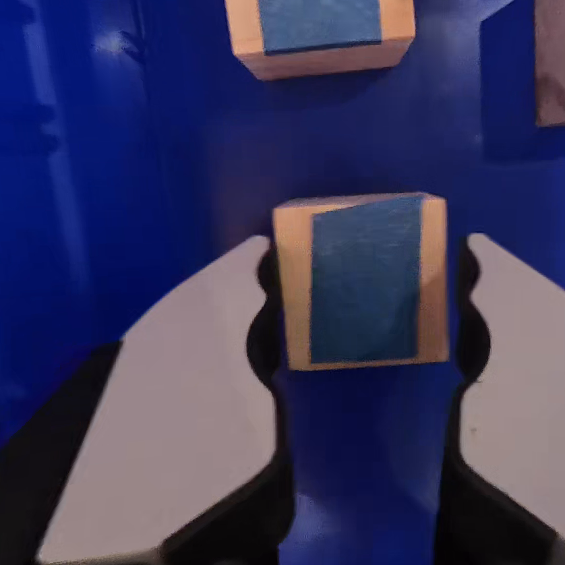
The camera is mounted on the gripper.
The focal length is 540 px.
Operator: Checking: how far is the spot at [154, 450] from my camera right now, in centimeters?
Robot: That's 7.7 cm.
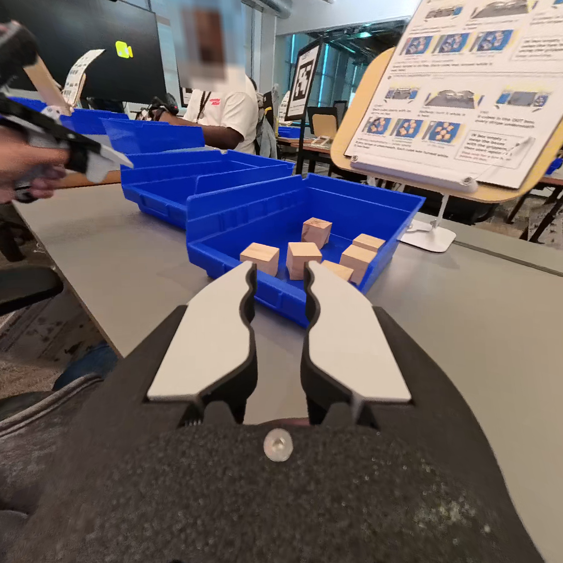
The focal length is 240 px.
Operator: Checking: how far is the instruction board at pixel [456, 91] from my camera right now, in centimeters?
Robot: That's 38.8 cm.
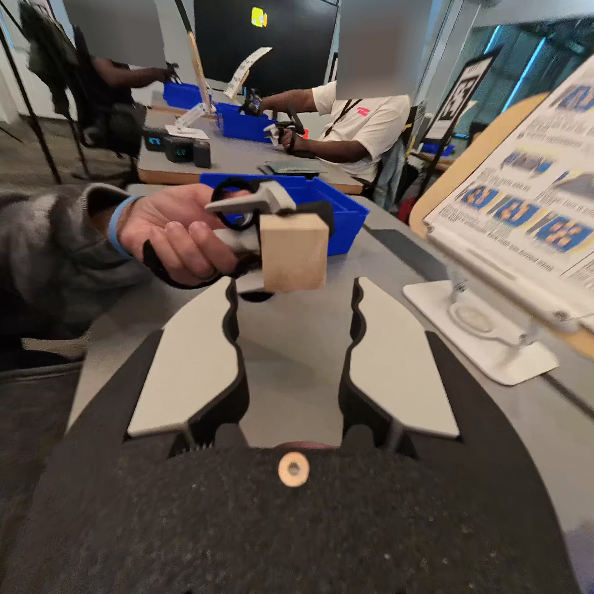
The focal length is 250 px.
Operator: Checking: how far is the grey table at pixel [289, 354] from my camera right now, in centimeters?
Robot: That's 32.2 cm.
